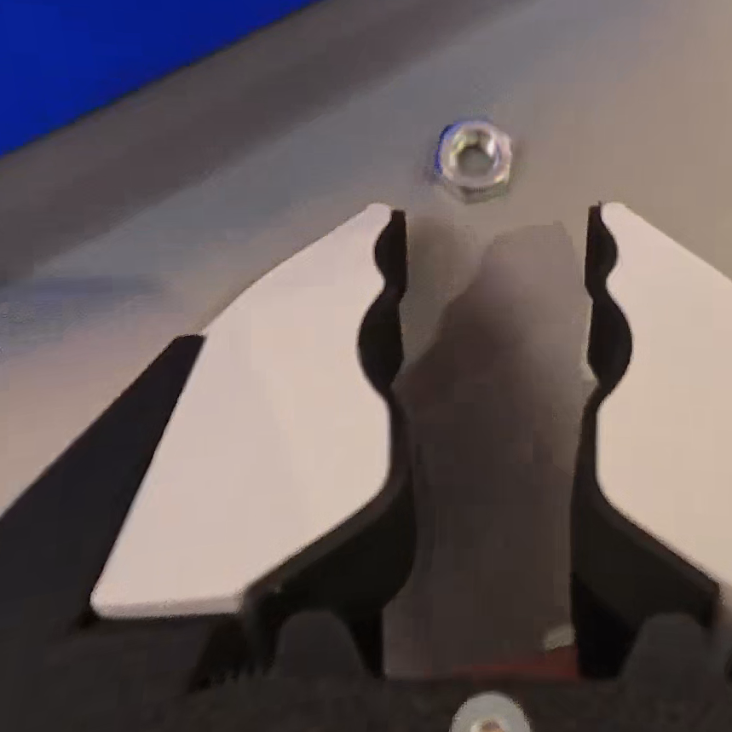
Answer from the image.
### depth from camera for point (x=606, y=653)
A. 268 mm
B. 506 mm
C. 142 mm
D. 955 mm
C

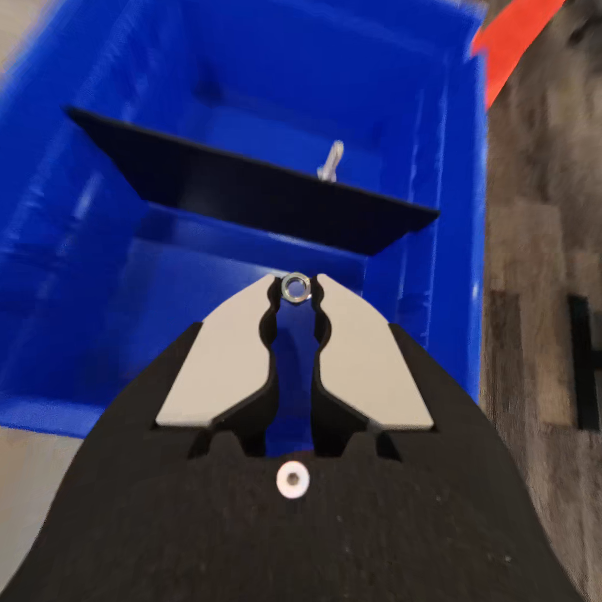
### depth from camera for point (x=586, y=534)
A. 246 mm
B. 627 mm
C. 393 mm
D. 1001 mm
D

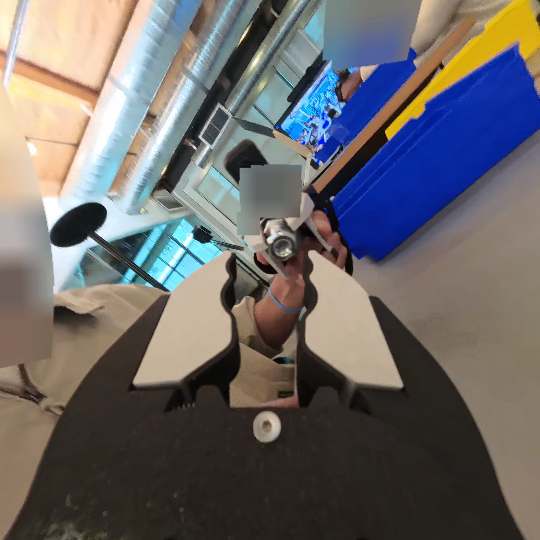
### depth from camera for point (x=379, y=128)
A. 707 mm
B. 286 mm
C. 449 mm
A

